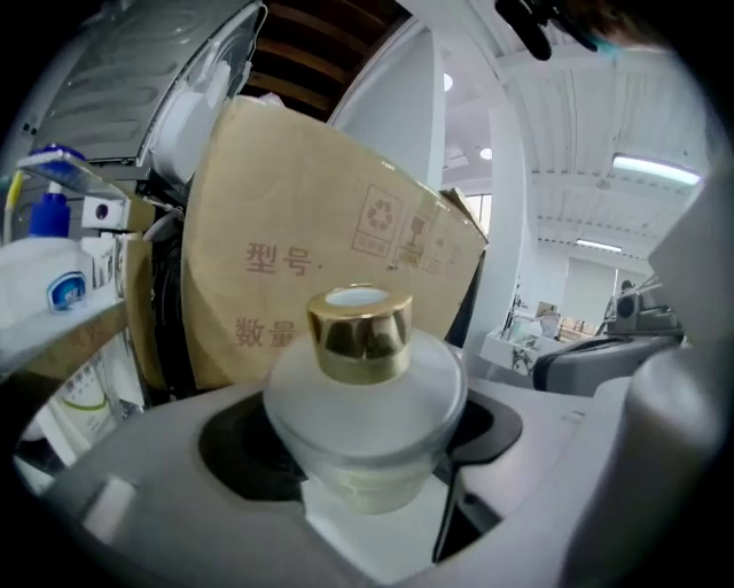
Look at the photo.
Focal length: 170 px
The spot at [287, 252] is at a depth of 5.7 inches.
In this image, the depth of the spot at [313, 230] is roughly 5.9 inches.
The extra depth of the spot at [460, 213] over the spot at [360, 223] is 3.5 inches.
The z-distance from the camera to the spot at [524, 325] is 30.9 inches.
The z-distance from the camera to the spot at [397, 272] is 8.9 inches.
